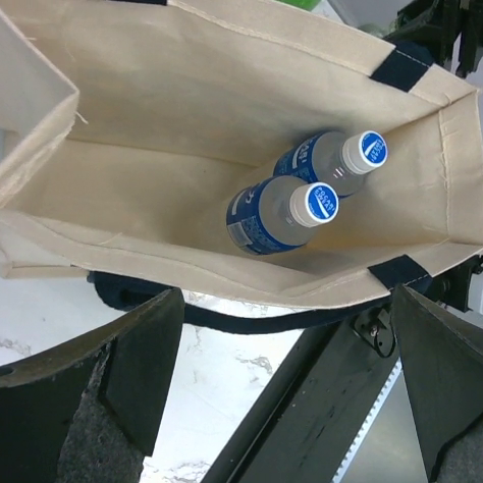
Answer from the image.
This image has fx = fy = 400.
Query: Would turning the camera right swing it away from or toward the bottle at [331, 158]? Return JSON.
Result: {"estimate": "toward"}
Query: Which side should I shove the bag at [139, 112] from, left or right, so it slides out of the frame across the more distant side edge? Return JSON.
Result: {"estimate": "left"}
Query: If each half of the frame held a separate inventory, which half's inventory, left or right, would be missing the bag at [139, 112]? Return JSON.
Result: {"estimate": "right"}
